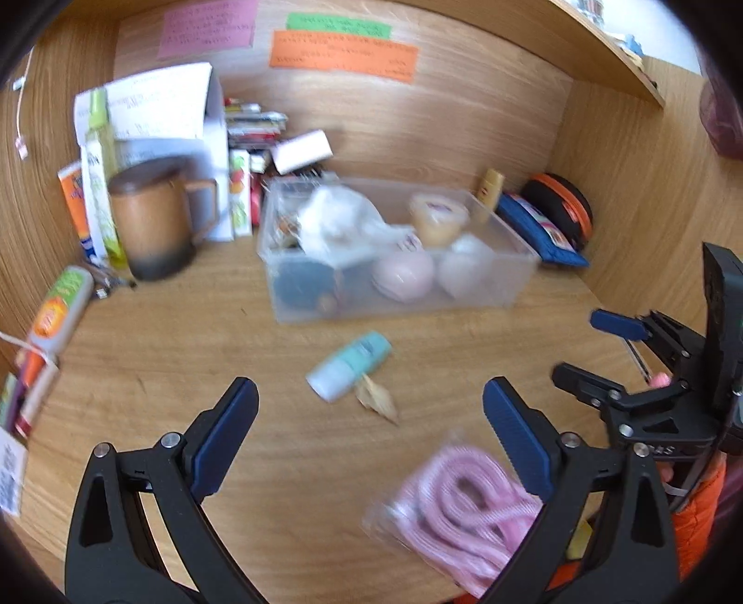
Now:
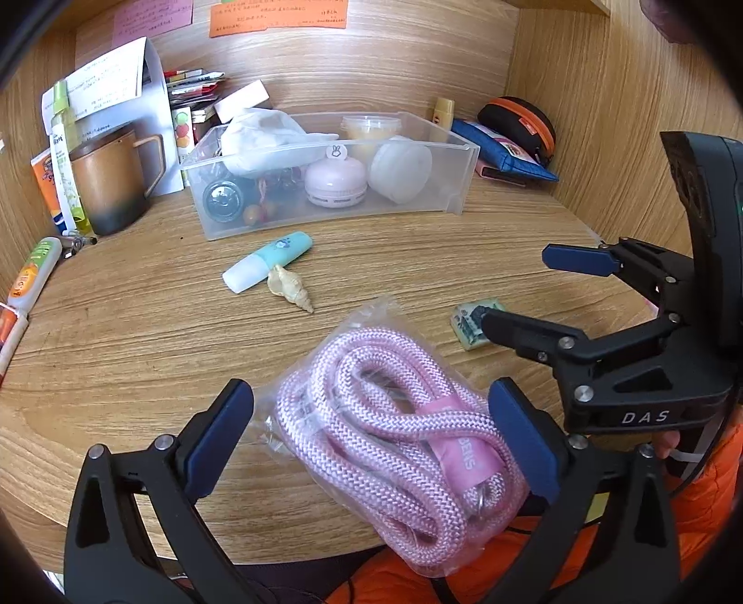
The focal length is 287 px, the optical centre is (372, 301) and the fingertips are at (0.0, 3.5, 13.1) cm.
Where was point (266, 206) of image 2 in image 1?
[341, 297]
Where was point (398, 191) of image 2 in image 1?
[460, 290]
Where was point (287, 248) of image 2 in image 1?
[370, 355]
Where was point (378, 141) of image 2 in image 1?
[450, 239]
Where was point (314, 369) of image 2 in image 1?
[422, 483]
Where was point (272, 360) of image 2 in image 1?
[370, 470]
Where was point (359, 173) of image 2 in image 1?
[428, 269]
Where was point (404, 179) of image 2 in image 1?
[469, 281]
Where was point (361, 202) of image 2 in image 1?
[426, 297]
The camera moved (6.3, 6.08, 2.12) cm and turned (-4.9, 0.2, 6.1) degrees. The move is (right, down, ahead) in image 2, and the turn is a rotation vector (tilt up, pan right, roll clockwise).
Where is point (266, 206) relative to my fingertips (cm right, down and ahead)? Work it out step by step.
In image 1: (341, 297)
Lens distortion: too large to triangulate
Depth ≈ 21.7 cm
Right of the camera ≈ -8.8 cm
Down from the camera ≈ -7.9 cm
From the fingertips = (right, down, depth) - fingertips = (-8.8, -7.9, 21.7) - (0.0, 3.5, 13.1) = (-8.8, -11.4, 8.6) cm
If I closed now, would that point be between the fingertips? no
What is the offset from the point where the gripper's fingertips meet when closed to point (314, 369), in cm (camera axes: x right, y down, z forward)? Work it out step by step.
In image 1: (422, 483)
Lens distortion: too large to triangulate
Depth ≈ 11.6 cm
Right of the camera ≈ -2.4 cm
Down from the camera ≈ 2.9 cm
From the fingertips = (right, down, depth) - fingertips = (-2.4, 2.9, 11.6) - (0.0, 3.5, 13.1) = (-2.4, -0.6, -1.5) cm
If I closed now, would that point be between the fingertips? maybe
